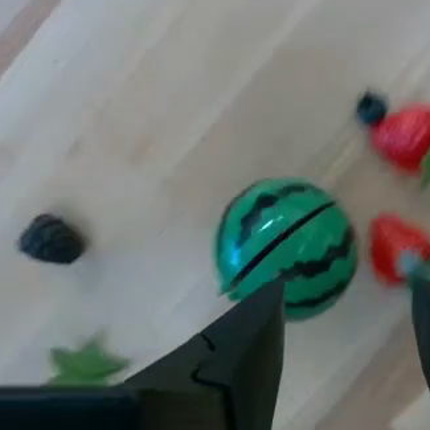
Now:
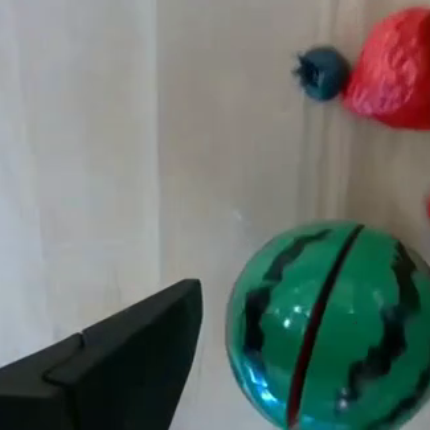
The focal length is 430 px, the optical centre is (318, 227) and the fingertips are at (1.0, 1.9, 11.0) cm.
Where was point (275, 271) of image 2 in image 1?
[284, 192]
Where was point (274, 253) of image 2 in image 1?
[284, 184]
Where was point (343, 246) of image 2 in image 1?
[321, 206]
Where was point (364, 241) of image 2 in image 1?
[334, 210]
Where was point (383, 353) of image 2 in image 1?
[314, 266]
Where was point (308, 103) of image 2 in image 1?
[349, 121]
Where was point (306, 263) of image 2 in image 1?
[300, 199]
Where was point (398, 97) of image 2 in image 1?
[406, 144]
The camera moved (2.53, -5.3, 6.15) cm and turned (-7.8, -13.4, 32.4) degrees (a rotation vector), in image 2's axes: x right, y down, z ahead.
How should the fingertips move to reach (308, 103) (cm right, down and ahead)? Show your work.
Same point in image 1: (349, 121)
Lens distortion: small
With the camera's turn undone = (349, 121) rotated by (7.8, 13.4, -32.4) degrees = (367, 26)
Shift in y = 26 - 103 = -77 px
Pixels from centre = 26 - 227 = -201 px
Depth = (focal length × move down - pixels from centre × move ahead) / shift = (430 × (-5.3) - (-201) × 6.15) / (-77) = (-2279 - (-1236.15)) / (-77) = -1042.85 / (-77) = 13.5 cm
Right of the camera = (x - centre x) × depth / focal length = (308 - 318) × 13.5 / 430 = -0.3 cm
Down from the camera = (y - centre y) × depth / focal length = (103 - 227) × 13.5 / 430 = -3.9 cm
Offset = (right, down, depth) - fingertips = (-0.3, -3.9, 13.5) - (1.0, 1.9, 11.0) = (-1.3, -5.8, 2.5) cm
Between the fingers? no
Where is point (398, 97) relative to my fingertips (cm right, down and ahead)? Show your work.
Same point in image 1: (406, 144)
Lens distortion: small
With the camera's turn undone = (406, 144) rotated by (7.8, 13.4, -32.4) degrees = (435, 8)
Shift in y = 8 - 97 = -89 px
Pixels from centre = 8 - 227 = -219 px
Depth = (focal length × move down - pixels from centre × move ahead) / shift = (430 × (-5.3) - (-219) × 6.15) / (-89) = (-2279 - (-1346.85)) / (-89) = -932.15 / (-89) = 10.5 cm
Right of the camera = (x - centre x) × depth / focal length = (398 - 318) × 10.5 / 430 = 2.0 cm
Down from the camera = (y - centre y) × depth / focal length = (97 - 227) × 10.5 / 430 = -3.2 cm
Offset = (right, down, depth) - fingertips = (2.0, -3.2, 10.5) - (1.0, 1.9, 11.0) = (1.0, -5.1, -0.5) cm
Between the fingers? no
